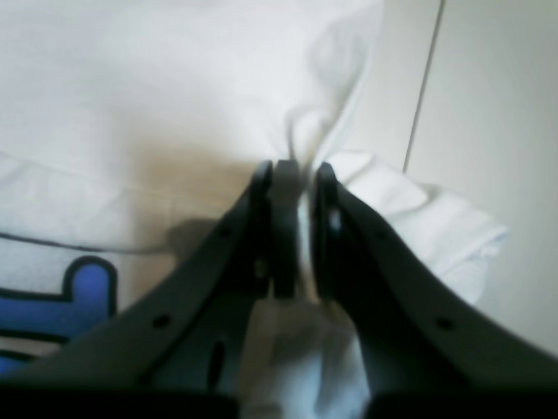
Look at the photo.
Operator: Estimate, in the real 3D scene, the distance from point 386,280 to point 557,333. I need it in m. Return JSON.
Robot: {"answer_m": 0.155}
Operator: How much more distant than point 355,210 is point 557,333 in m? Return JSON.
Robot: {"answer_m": 0.061}
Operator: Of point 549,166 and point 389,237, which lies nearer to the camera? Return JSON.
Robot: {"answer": "point 389,237"}
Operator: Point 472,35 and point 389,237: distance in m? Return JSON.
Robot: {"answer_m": 0.119}
